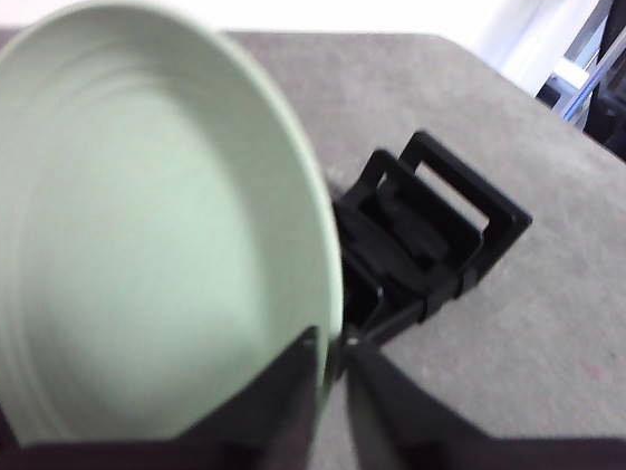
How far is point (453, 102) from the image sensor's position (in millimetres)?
690

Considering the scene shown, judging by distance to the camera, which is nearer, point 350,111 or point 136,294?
point 136,294

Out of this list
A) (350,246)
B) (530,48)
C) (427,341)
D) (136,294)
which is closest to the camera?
(136,294)

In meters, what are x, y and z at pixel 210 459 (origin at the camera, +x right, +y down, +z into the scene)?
(-0.011, 0.024, 0.055)

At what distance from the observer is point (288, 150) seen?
0.150 metres

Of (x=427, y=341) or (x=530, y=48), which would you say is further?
(x=530, y=48)

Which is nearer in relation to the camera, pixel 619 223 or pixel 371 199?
pixel 371 199

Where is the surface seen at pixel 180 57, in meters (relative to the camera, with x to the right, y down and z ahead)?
(-0.042, -0.056, 0.164)

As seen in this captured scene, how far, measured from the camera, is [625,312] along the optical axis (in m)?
0.469

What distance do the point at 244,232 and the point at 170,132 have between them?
44 millimetres

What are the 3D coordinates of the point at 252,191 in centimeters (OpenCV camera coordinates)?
(-1.9, -1.4, 16.5)

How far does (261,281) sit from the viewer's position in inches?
6.50

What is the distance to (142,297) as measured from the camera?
17.7 cm

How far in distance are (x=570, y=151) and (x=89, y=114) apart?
69.1 centimetres

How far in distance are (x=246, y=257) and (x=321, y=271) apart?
3.6cm

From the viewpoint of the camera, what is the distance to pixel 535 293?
442 mm

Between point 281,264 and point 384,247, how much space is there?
238 millimetres

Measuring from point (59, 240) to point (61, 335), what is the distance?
0.034m

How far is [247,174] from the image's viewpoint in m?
0.165

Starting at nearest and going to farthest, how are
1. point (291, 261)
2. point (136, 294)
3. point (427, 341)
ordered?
1. point (291, 261)
2. point (136, 294)
3. point (427, 341)

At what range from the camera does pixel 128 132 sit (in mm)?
179

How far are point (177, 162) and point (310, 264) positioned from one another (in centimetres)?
6.3

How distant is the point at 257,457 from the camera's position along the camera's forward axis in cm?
7.3
